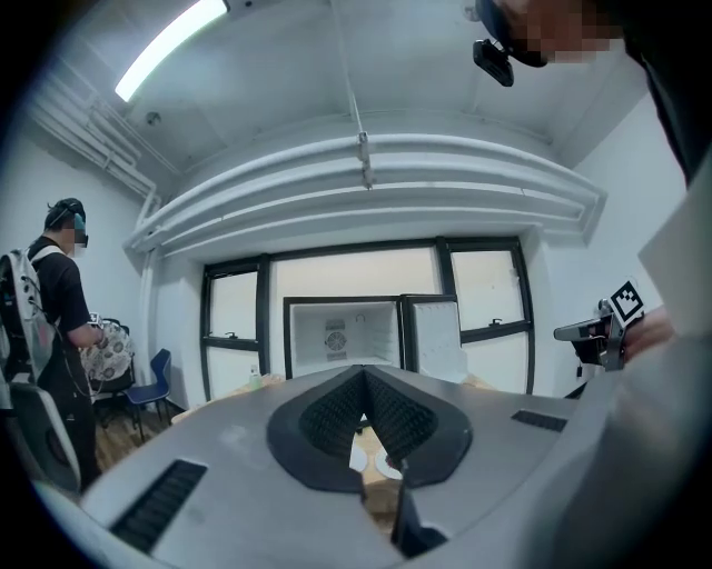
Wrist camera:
**Question:** Depth check: is the point at <298, 397> in front of the point at <300, 255> from the camera's point of view?
**Answer:** yes

**Question:** Depth check: is the point at <473, 196> in front of the point at <423, 370> from the camera's point of view?
**Answer:** no

**Question:** Depth check: is the point at <208, 295> in front of the point at <473, 222> from the camera's point of view?
**Answer:** no

**Question:** Estimate depth: the point at <350, 135>. Answer in a sentence.
**Answer:** The camera sees the point at <350, 135> at a depth of 849 millimeters.

**Question:** Please determine how far apart the point at <300, 255> and the point at <423, 370> are. Answer in a sentence.
**Answer:** The point at <423, 370> lies at a distance from the point at <300, 255> of about 1390 millimeters.

